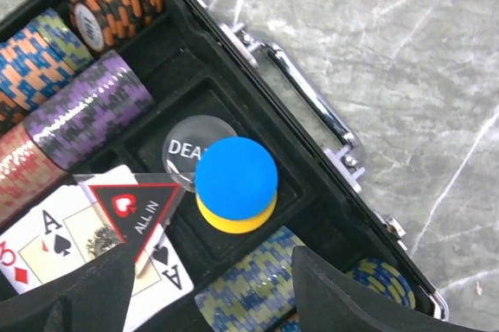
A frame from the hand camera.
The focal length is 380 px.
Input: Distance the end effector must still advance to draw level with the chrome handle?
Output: About 13.4 centimetres.
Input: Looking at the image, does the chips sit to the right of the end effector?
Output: No.
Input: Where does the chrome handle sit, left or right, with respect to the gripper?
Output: Right.
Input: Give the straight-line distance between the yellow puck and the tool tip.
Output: About 8.3 centimetres.
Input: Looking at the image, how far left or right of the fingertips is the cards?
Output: Left 9.2 centimetres.
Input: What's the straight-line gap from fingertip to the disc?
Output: About 8.4 centimetres.
